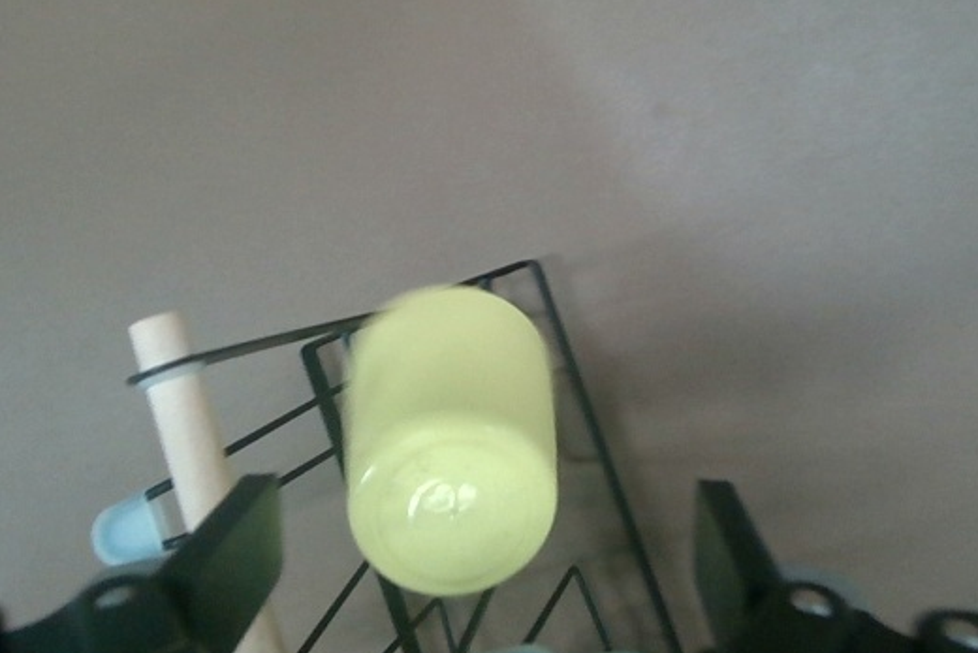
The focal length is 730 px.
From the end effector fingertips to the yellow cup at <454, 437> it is 1.8 centimeters.
